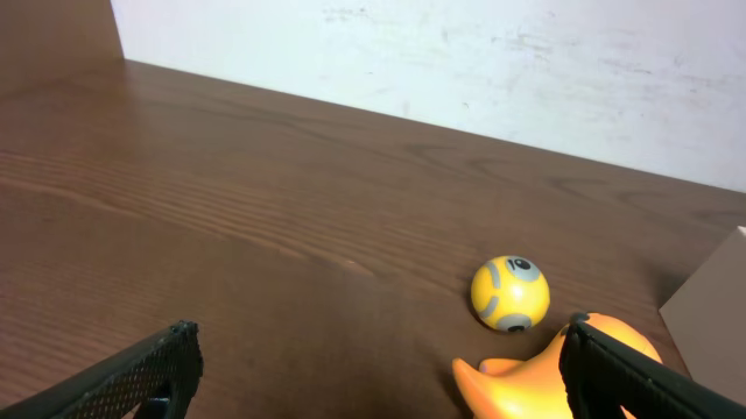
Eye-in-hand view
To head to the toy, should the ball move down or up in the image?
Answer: down
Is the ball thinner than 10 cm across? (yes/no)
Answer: yes
